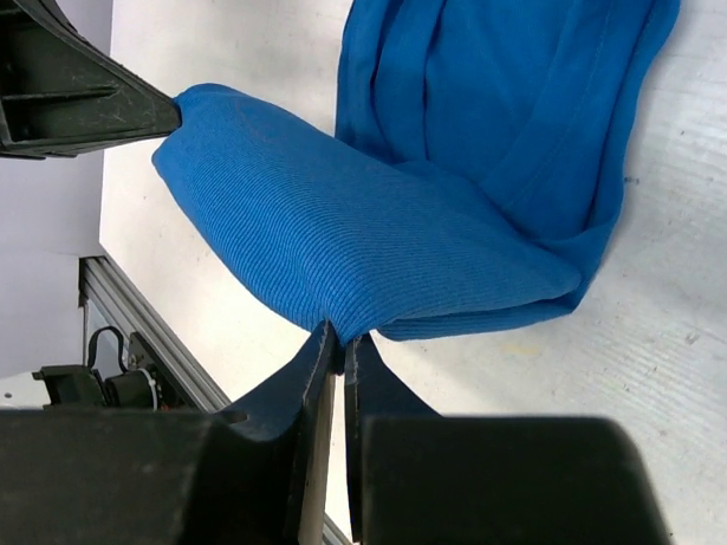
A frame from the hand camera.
Prompt: Camera distance of the cloth @ (376, 226) (inches)?
Response: 6.3

Prompt: Please tell me the depth of the surface at (83, 109) as seen from the camera. Give it in inches.
Response: 9.3

Prompt: What distance is there between the surface at (430, 401) and the cloth @ (376, 226) (inches)?
Response: 7.5

Prompt: From this vantage point, how far off is the surface at (682, 299) (inches)?
Response: 8.2

Prompt: need distance the surface at (333, 17) to the surface at (83, 109)
Give it in inches.
Response: 7.6

Prompt: Say which is more distant from the camera: the surface at (430, 401) or the surface at (75, 401).
Response: surface at (75, 401)

Prompt: Guess how far the surface at (285, 43) is from the lens. Give it in inches.
Response: 15.1

